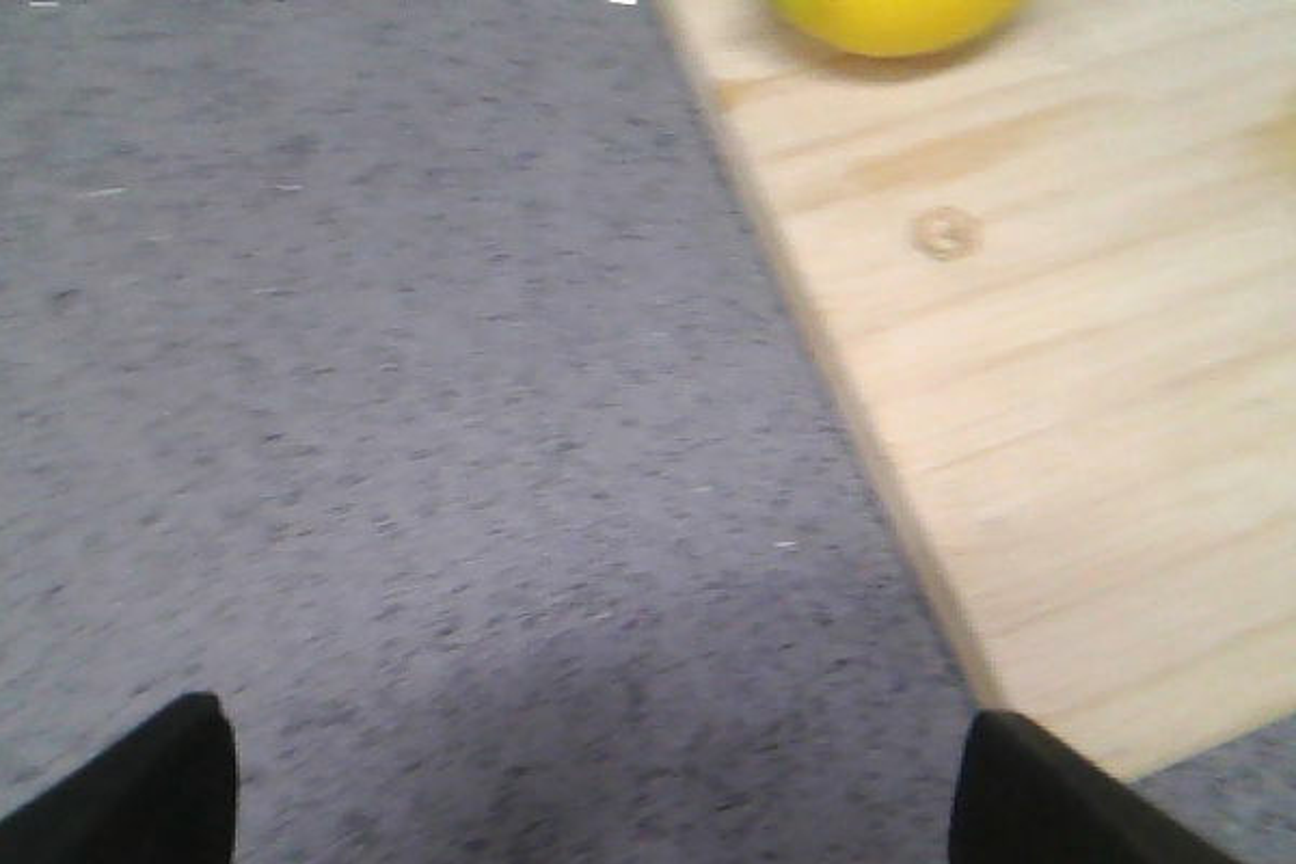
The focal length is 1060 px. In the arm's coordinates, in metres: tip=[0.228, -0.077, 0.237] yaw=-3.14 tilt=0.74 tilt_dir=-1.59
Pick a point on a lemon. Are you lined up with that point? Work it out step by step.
Lemon: pixel (914, 37)
Spot straight below the gripper: (572, 843)
Gap right in the image: about 0.079 m
Gap up in the image: about 0.196 m
Image right, in the arm's axes = (cos(yaw), sin(yaw)) = (cos(-3.14), sin(-3.14)) = (-1.000, -0.002)
Image up, in the arm's axes = (-sin(yaw), cos(yaw)) = (0.002, -1.000)
Move = gap right * image right + gap up * image up = 0.079 * (-1.000, -0.002) + 0.196 * (0.002, -1.000) = (-0.079, -0.196) m
New position = tip + move = (0.228, -0.077) + (-0.079, -0.196) = (0.149, -0.273) m
Distance to move = sqrt((-0.079)^2 + (-0.196)^2) = 0.211 m
Lined up (within 0.02 m)? 0.211 >= 0.02, so no
